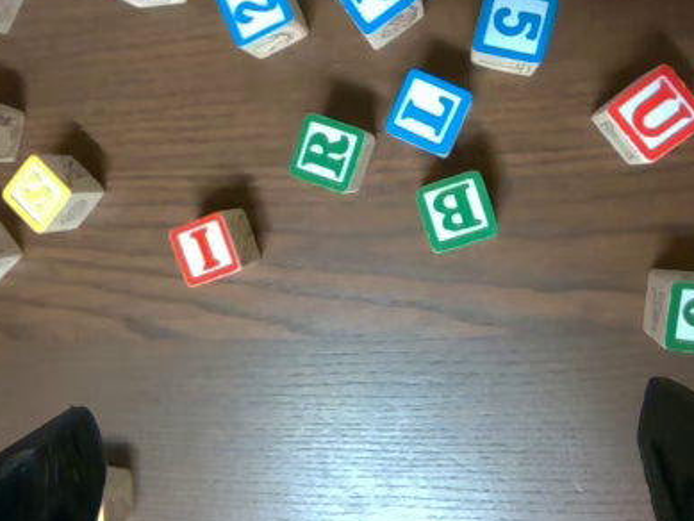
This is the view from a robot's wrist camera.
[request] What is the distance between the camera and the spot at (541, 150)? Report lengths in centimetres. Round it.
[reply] 27 cm
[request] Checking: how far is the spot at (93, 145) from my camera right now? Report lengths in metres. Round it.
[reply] 0.32 m
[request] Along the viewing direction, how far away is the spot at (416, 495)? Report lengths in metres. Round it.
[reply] 0.31 m
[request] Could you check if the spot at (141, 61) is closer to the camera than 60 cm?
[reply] yes
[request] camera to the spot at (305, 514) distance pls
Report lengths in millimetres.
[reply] 322 mm
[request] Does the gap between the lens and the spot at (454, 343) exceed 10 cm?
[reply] yes
